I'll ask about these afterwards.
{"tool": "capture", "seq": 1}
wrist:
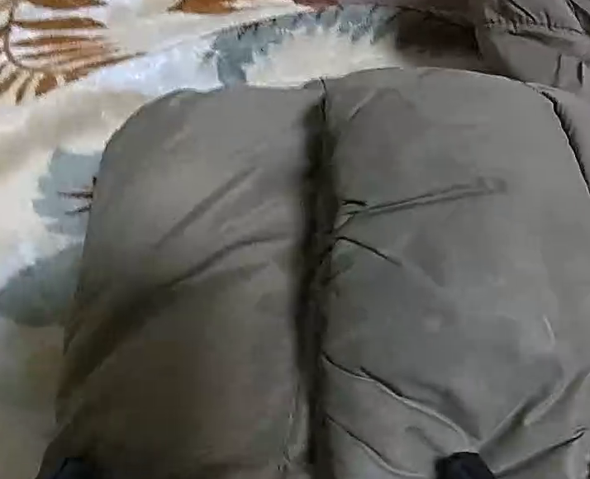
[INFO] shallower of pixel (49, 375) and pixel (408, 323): pixel (408, 323)
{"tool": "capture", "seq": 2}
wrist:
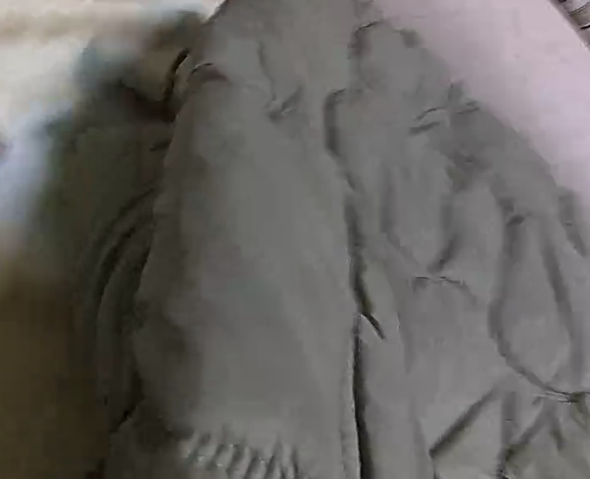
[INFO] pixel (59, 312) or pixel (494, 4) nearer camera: pixel (59, 312)
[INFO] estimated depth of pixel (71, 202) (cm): 18.9
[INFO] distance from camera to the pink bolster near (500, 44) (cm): 45.2
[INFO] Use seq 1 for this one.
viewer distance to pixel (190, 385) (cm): 10.0
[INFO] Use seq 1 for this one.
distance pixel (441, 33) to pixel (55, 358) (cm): 27.5
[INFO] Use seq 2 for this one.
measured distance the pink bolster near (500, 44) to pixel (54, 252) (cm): 45.1
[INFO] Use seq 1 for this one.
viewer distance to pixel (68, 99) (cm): 21.2
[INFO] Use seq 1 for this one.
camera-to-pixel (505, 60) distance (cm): 21.4
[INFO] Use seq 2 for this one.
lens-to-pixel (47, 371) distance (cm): 15.1
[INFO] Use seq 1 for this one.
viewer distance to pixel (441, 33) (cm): 28.9
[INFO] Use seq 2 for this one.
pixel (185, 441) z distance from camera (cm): 7.3
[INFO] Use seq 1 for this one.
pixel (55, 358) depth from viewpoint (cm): 14.9
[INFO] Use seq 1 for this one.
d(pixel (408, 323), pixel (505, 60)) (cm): 17.4
